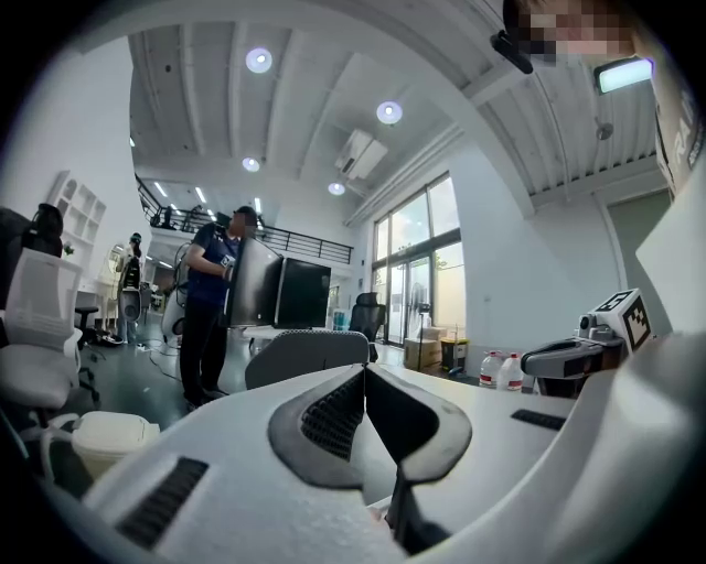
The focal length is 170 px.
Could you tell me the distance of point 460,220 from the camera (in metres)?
2.814

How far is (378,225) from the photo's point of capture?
609.8cm

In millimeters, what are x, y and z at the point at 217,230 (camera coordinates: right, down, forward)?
(-1035, -379, 987)

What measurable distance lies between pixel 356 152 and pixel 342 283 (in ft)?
15.898

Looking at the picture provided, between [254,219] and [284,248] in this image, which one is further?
[284,248]

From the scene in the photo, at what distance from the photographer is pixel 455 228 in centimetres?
318.7

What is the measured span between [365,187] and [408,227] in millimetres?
2394

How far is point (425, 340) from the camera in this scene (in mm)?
2747

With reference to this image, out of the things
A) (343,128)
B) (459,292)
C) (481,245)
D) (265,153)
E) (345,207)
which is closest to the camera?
(481,245)

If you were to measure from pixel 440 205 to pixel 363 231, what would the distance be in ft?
10.552

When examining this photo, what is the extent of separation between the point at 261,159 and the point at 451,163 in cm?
615.0

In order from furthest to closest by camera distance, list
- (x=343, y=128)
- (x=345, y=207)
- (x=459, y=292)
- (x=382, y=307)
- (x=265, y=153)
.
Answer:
(x=345, y=207), (x=265, y=153), (x=343, y=128), (x=459, y=292), (x=382, y=307)

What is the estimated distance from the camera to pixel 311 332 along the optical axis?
1.474 ft

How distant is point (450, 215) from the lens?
3351 millimetres

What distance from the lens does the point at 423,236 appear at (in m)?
4.052

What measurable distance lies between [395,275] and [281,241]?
13.352 ft

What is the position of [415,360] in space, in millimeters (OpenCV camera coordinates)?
(933, 1298, 2511)

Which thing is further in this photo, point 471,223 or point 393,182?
point 393,182

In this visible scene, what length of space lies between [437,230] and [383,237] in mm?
2277

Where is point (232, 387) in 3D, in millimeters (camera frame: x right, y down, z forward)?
(-1246, 1044, 1251)

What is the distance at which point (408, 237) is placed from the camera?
4554mm

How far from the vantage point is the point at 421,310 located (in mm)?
2452
